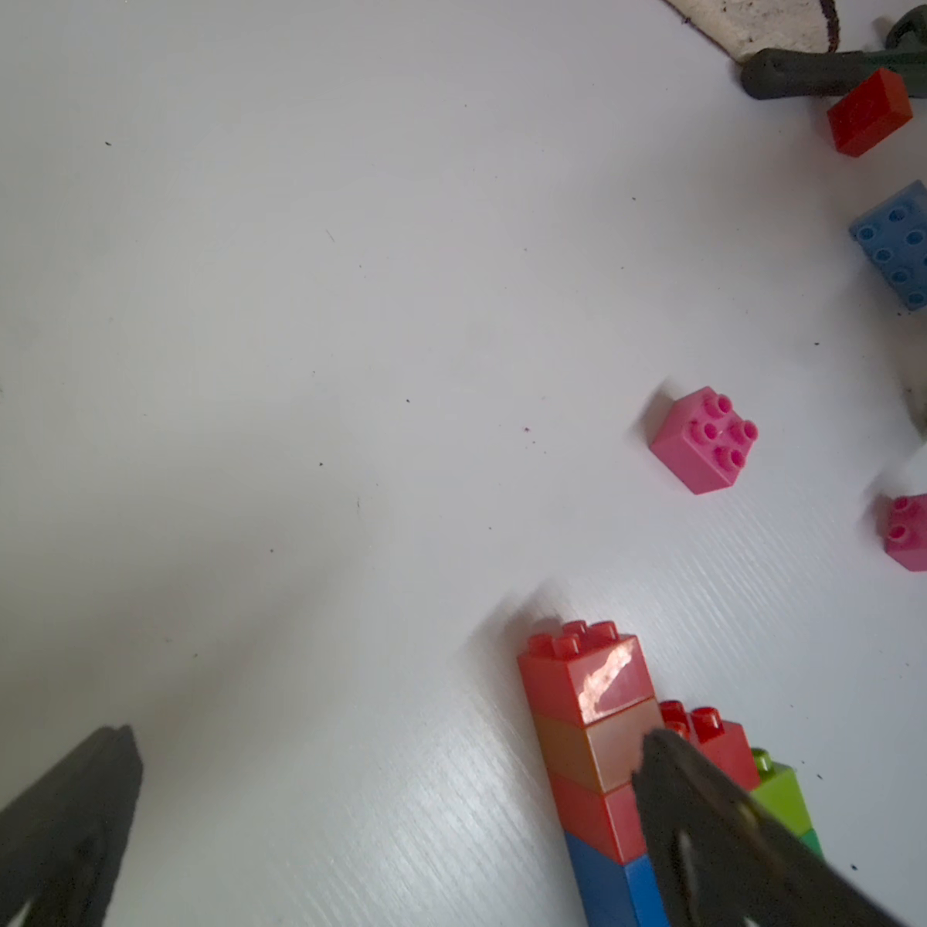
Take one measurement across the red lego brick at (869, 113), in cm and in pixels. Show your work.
Actual span ≈ 3.7 cm
Opposite edges: (852, 90), (886, 137)
Apparent span = √((886 − 852)² + (137 − 90)²) = 58 px
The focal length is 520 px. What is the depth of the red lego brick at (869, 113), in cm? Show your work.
Depth = focal length × actual span ÷ apparent span = 520 × 3.7 ÷ 58 = 33.2 cm
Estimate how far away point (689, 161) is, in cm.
29.7
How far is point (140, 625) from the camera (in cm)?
16.4
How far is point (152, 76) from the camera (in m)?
0.21
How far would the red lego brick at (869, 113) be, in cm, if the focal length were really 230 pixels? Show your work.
Depth = focal length × actual span ÷ apparent span = 230 × 3.7 ÷ 58 = 14.7 cm
